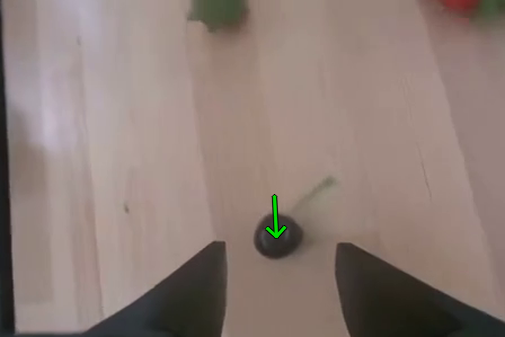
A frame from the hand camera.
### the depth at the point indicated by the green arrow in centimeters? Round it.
19

